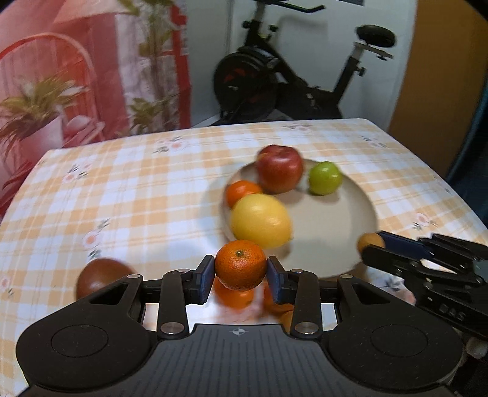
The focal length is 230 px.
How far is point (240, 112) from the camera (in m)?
1.388
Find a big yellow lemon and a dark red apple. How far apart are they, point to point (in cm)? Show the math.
Big yellow lemon: pixel (260, 219), depth ≈ 21.1 cm
Dark red apple: pixel (278, 164), depth ≈ 26.3 cm
Difference across the image ≈ 6.7 cm
Depth difference = 26.3 − 21.1 = 5.2 cm
Straight-line distance = √(difference across the image² + depth difference²) = √(6.7² + 5.2²) = 8.5 cm
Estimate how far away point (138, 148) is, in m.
0.395
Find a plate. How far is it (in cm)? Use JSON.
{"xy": [329, 223], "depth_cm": 26.7}
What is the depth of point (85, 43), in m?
0.392
